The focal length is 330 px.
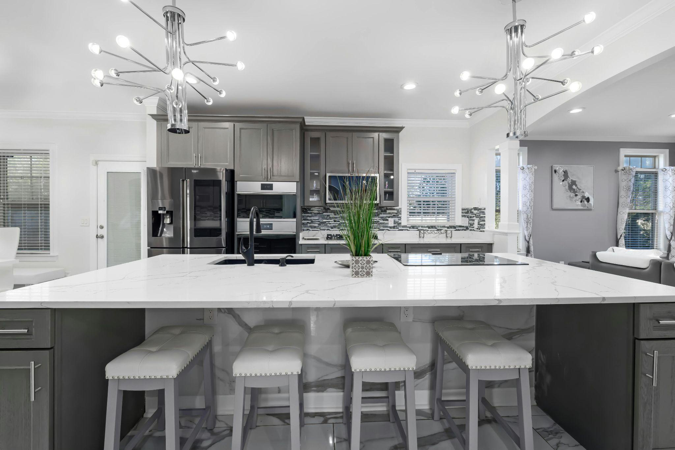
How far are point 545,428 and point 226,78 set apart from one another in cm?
377

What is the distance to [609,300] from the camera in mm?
1244

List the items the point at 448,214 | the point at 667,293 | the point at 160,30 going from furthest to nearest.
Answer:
the point at 448,214 > the point at 160,30 > the point at 667,293

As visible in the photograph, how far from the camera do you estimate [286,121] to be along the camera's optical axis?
4062 mm

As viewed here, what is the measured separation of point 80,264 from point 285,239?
9.77 ft

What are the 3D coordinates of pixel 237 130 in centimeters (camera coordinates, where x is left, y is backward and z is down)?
(124, -406, -117)

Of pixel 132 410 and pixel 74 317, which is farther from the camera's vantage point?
pixel 132 410

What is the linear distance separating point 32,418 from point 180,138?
3.45m

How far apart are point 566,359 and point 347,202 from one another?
1.46m

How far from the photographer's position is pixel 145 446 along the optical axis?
5.32ft

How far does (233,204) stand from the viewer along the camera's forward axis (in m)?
4.00

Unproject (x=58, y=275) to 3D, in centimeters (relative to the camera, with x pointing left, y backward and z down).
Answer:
(374, -437, 68)

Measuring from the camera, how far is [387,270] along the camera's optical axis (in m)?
1.83

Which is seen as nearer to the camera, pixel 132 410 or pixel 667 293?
pixel 667 293

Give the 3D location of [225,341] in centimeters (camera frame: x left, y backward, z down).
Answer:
(63, -185, 66)

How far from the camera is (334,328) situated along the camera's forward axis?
6.14 feet

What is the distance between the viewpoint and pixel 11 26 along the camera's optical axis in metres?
2.45

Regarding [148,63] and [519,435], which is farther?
[148,63]

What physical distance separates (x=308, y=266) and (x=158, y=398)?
1.10m

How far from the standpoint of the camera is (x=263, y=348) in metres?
1.38

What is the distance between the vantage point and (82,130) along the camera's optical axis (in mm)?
4477

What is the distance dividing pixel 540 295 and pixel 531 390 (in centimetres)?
118

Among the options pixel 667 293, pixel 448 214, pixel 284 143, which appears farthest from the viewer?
pixel 448 214
